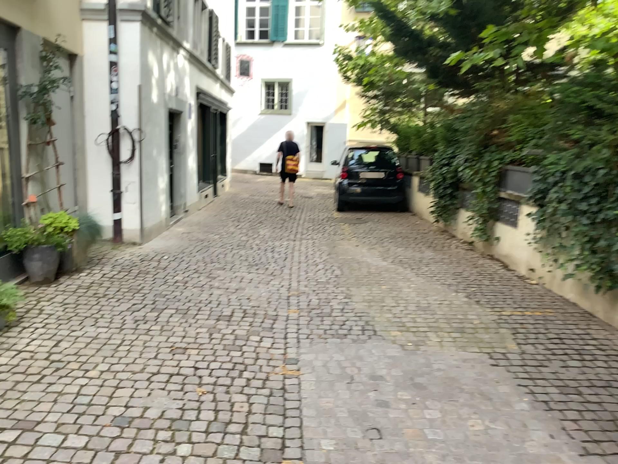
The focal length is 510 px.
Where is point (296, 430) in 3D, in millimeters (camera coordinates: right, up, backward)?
(-36, -1012, -2623)

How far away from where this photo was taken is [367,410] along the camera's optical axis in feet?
9.30

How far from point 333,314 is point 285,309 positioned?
43 centimetres

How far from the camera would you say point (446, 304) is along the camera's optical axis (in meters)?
4.84

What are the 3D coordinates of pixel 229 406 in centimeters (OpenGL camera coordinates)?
(-41, -96, -283)

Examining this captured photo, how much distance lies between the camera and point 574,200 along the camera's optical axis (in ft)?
15.6

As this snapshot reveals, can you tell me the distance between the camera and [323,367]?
3.39 m

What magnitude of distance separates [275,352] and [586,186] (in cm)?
312

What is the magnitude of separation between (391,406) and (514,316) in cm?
217

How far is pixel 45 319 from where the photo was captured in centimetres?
391

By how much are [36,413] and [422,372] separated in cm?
225

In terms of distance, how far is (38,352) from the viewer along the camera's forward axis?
3270mm

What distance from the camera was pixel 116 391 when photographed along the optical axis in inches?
114

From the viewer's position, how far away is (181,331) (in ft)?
12.7

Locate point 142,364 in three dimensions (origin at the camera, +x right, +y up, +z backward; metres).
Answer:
(-1.03, -0.84, -3.26)

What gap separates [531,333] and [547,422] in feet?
4.89

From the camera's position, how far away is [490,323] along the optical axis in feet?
14.2
